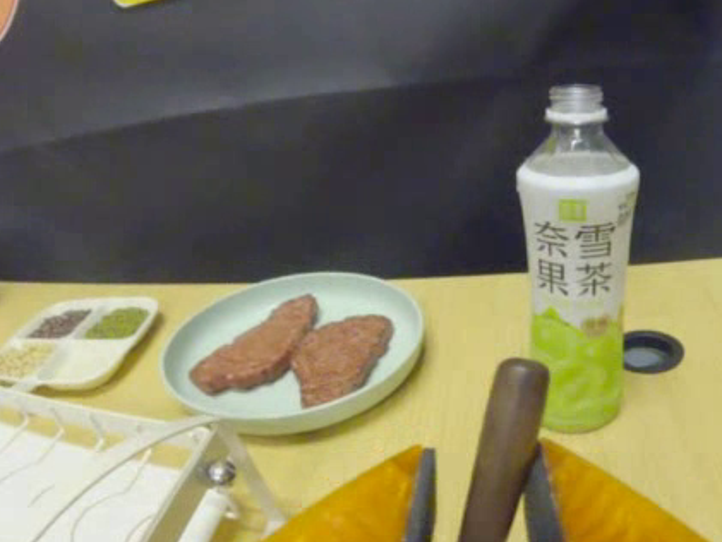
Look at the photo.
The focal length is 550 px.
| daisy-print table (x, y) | daisy-print table not found |
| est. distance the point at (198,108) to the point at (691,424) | 60.9 centimeters |
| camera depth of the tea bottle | 24.3 centimeters |
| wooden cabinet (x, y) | can't see any wooden cabinet |
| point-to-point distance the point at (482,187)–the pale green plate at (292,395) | 34.6 centimeters |
